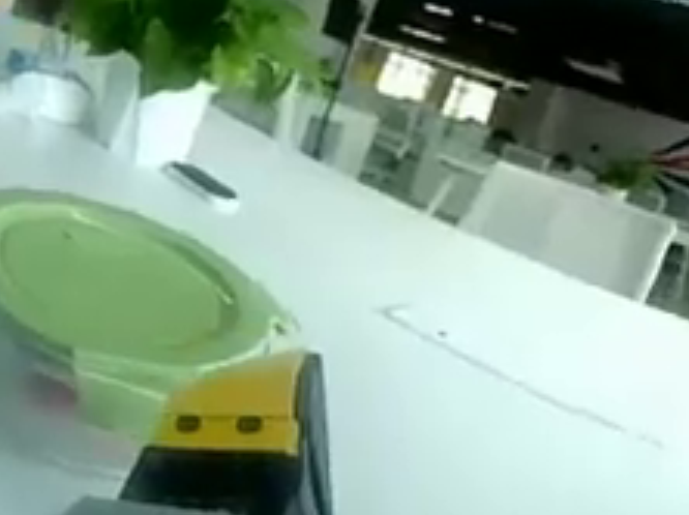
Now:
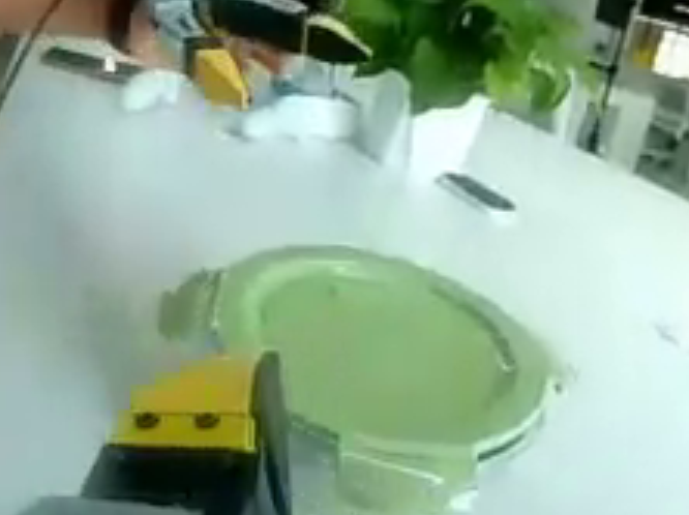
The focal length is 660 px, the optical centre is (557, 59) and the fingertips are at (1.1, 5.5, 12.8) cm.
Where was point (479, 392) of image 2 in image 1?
[205, 323]
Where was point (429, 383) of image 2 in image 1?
[157, 316]
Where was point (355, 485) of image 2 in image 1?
[91, 403]
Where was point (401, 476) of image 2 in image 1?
[128, 393]
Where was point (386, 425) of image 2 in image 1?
[115, 345]
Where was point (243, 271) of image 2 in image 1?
out of view
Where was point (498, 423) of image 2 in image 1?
[221, 350]
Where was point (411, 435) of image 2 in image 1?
[137, 355]
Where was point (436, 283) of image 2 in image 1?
[164, 235]
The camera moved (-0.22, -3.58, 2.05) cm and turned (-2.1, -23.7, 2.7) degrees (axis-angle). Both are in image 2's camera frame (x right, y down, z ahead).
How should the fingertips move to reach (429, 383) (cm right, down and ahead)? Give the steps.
In image 1: (157, 316)
Lens distortion: too large to triangulate
Estimated depth ≈ 26.3 cm
Right of the camera ≈ -5.7 cm
Down from the camera ≈ 14.3 cm
Offset = (right, down, depth) − fingertips = (-5.7, 14.3, 26.3) − (1.1, 5.5, 12.8) = (-6.8, 8.8, 13.5) cm
Between the fingers? no
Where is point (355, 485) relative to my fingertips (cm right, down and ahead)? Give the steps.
In image 1: (91, 403)
Lens distortion: large, but it mostly cancels out here
Without the rotation = (91, 403) rotated by (2.1, 23.7, -2.7) degrees = (439, 332)
Disparity in y = 332 − 485 = -153 px
Pixels from centre = 332 − 59 = 273 px
Depth = (focal length × move down − pixels from centre × move ahead) ÷ disparity = (660 × (-3.58) − 273 × 2.05) ÷ (-153) = (-2362.8 − 559.65) ÷ (-153) = -2922.45 ÷ (-153) = 19.1 cm
Right of the camera ≈ -7.2 cm
Down from the camera ≈ 15.2 cm
Offset = (right, down, depth) − fingertips = (-7.2, 15.2, 19.1) − (1.1, 5.5, 12.8) = (-8.3, 9.7, 6.3) cm
Between the fingers? no
